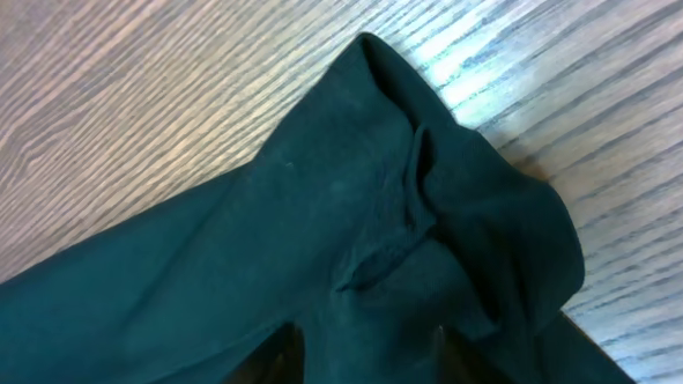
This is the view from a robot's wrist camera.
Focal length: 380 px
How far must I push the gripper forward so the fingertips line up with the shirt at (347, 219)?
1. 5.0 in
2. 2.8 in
2. 2.8 in
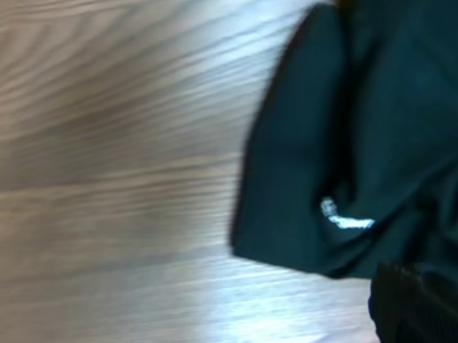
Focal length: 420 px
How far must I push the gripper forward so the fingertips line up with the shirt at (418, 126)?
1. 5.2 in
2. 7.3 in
2. 7.3 in
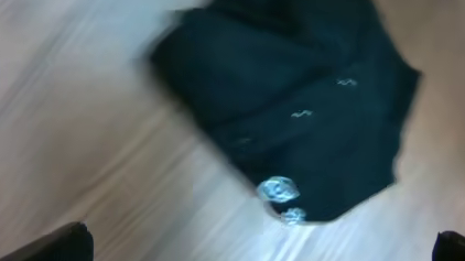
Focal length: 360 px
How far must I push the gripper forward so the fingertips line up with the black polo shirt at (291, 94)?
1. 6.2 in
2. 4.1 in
1. 6.2 in
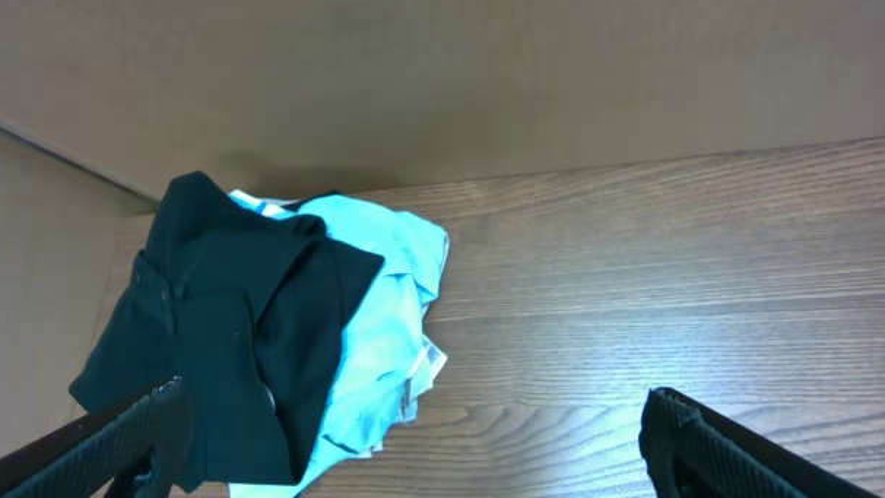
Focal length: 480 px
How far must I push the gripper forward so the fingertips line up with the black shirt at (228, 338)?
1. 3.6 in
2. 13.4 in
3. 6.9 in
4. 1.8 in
3. 6.9 in
